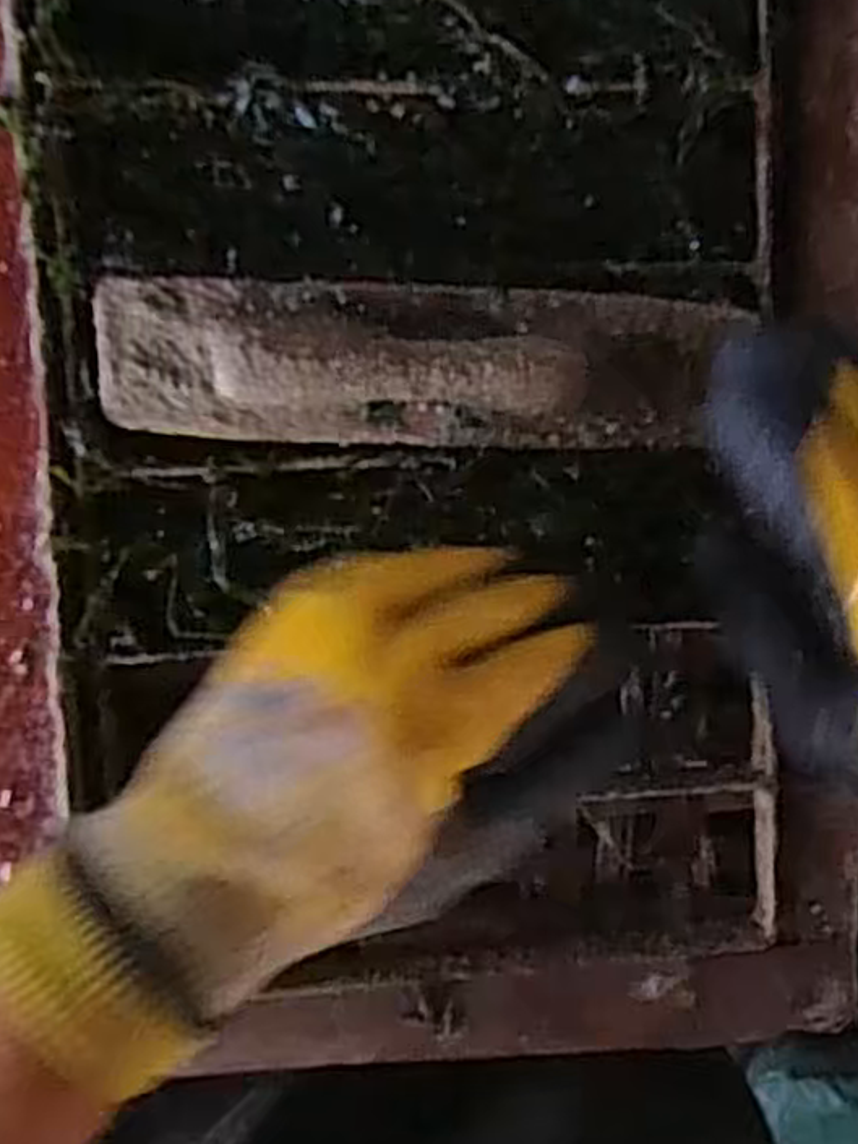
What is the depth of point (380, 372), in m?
0.328
